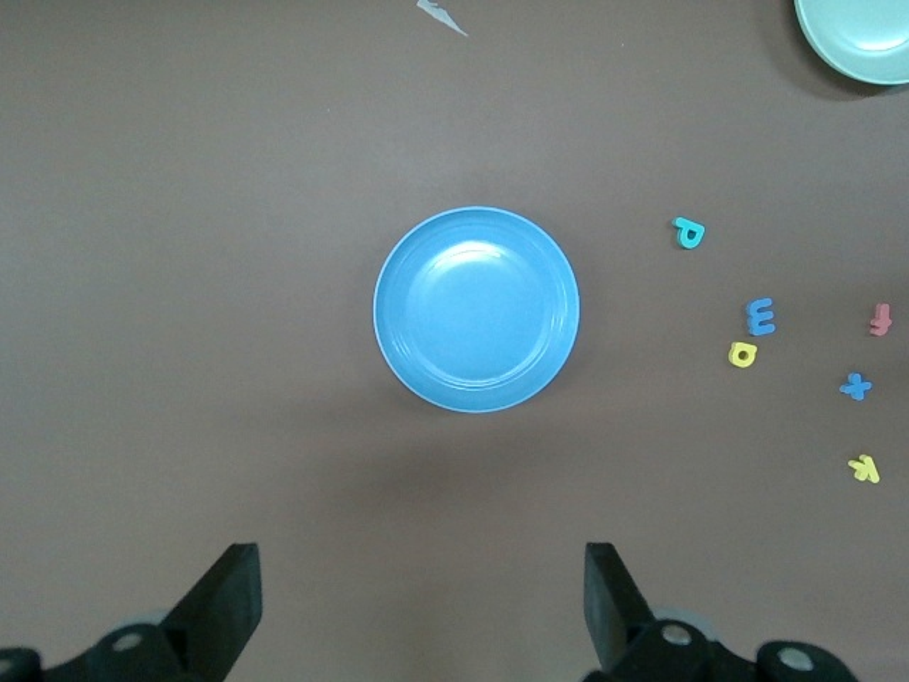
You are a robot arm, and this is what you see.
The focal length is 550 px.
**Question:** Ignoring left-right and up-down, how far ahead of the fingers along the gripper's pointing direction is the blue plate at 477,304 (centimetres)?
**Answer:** 38.8

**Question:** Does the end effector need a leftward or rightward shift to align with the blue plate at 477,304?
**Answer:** right

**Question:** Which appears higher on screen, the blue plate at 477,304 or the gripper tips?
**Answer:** the blue plate at 477,304

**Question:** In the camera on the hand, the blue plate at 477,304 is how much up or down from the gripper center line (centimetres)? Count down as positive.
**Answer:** -7.0

